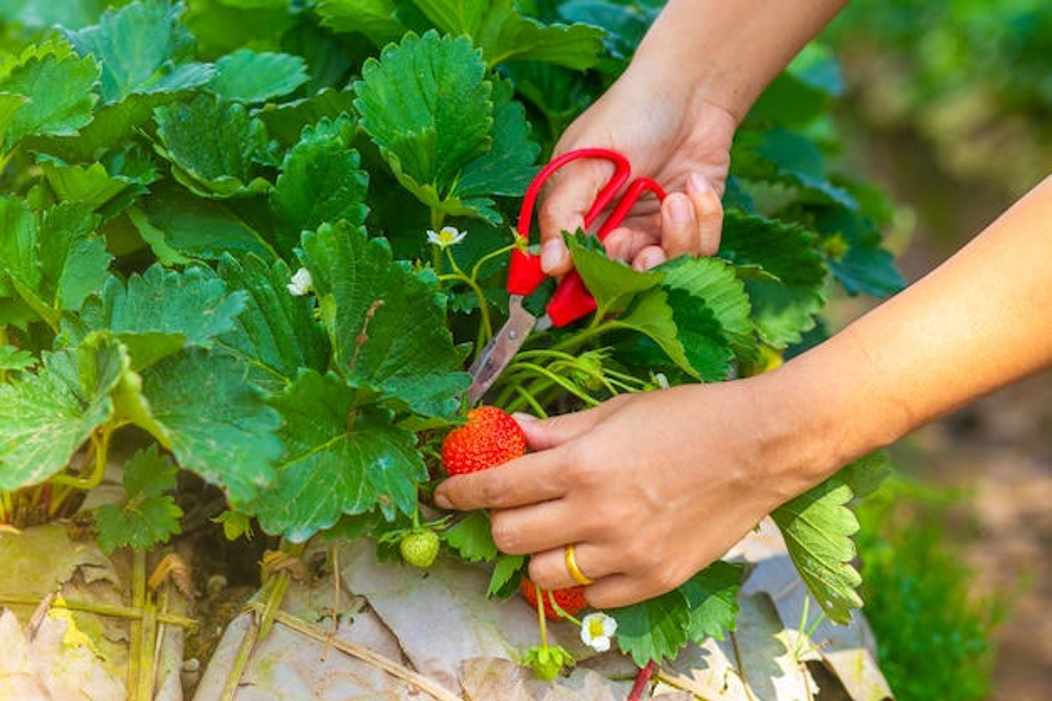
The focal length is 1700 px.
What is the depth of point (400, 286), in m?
0.757
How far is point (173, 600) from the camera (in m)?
0.830
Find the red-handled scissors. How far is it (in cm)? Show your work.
Pixel: (535, 276)
Endpoints: (471, 400), (619, 155)
Span in pixels = √((619 − 471)² + (400 − 155)²) = 286 px
True span ≈ 13.9 cm
Distance = focal length × true span / span in pixels = 1700 × 13.9 / 286 = 82.6 cm
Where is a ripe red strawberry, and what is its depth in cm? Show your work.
Pixel: (483, 441)
Endpoints: (442, 459), (518, 426)
Span in pixels = √((518 − 442)² + (459 − 426)²) = 83 px
True span ≈ 3.8 cm
Distance = focal length × true span / span in pixels = 1700 × 3.8 / 83 = 77.8 cm
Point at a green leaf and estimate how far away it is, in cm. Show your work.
Pixel: (383, 320)
Endpoints: (320, 229), (451, 412)
Span in pixels = √((451 − 320)² + (412 − 229)²) = 225 px
True span ≈ 10.1 cm
Distance = focal length × true span / span in pixels = 1700 × 10.1 / 225 = 76.3 cm
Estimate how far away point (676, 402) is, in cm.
77.2
